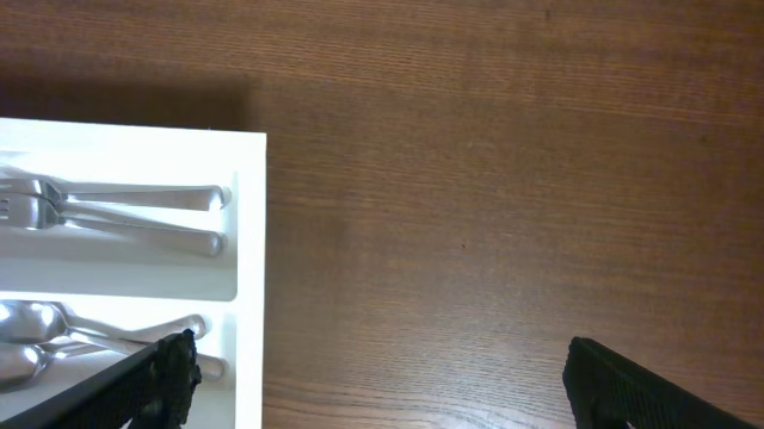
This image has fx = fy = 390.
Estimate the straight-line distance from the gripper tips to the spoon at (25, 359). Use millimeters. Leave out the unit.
356
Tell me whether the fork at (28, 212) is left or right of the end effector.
left
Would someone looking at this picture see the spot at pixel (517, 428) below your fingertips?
yes
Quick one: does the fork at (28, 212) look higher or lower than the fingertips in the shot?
higher
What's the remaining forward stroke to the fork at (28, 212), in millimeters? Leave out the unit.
195
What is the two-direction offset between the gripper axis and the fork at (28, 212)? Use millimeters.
left by 272, down by 51
